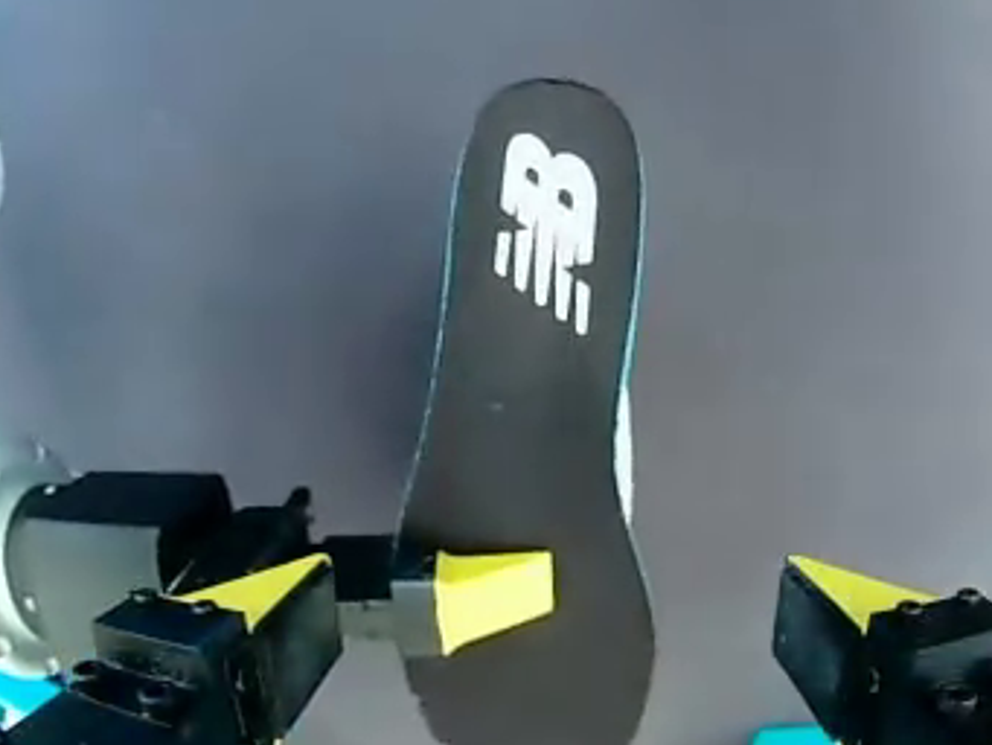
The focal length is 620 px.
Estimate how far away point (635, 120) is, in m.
0.356
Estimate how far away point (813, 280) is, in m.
0.369
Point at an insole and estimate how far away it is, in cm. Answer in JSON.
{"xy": [525, 464], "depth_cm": 18.3}
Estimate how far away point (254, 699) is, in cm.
7.1
